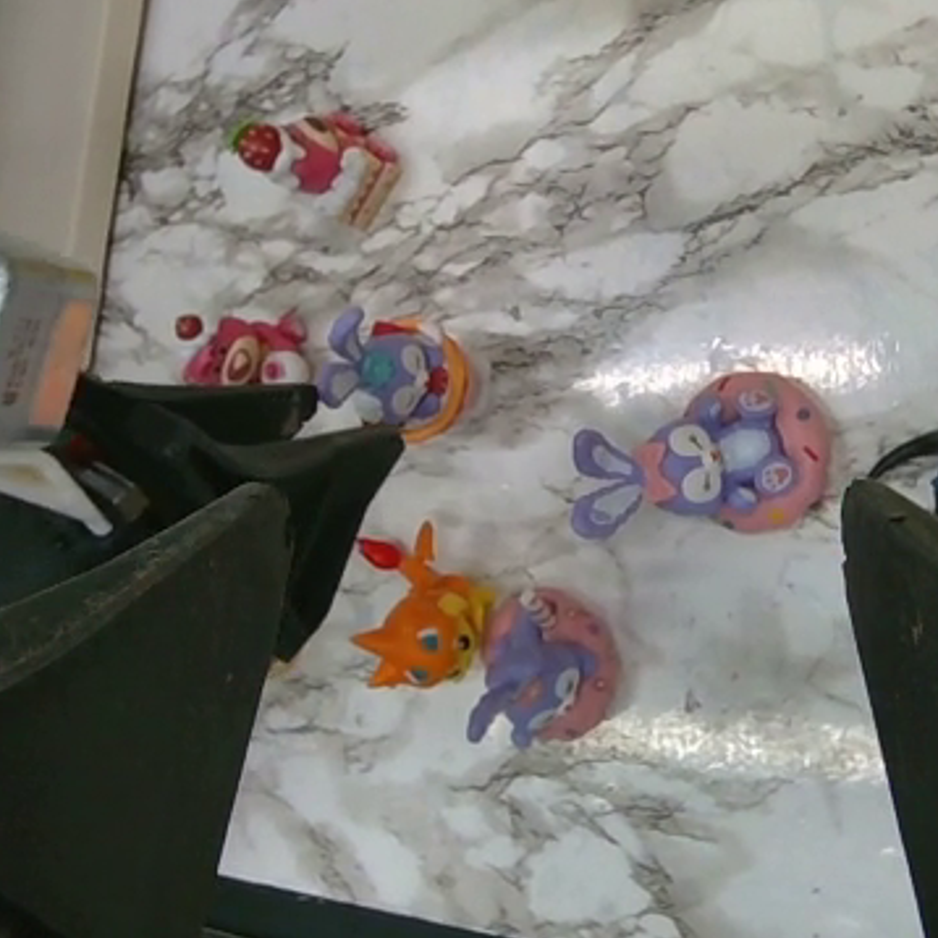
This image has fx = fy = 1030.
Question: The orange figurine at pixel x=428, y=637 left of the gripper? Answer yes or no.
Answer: yes

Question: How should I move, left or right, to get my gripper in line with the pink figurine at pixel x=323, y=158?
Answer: That's left.

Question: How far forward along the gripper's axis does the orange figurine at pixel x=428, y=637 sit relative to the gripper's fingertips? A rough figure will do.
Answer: Close to 10 cm.

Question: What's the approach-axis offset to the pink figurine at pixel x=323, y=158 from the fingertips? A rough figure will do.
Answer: 29 cm.

